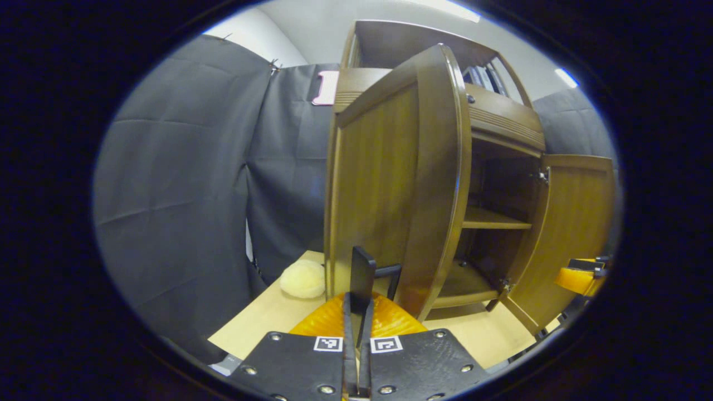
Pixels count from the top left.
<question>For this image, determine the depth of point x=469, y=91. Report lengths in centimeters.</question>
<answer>13.9 cm</answer>
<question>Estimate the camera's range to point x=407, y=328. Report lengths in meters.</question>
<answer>0.071 m</answer>
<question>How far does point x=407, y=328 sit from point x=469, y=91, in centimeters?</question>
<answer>26.5 cm</answer>
